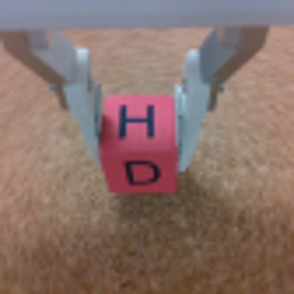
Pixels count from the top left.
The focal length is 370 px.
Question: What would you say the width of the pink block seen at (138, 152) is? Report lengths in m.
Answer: The width across the pink block seen at (138, 152) works out to 0.032 meters.

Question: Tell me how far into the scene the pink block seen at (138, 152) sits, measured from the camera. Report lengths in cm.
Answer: The estimated depth of the pink block seen at (138, 152) from the camera is 16.6 centimeters.

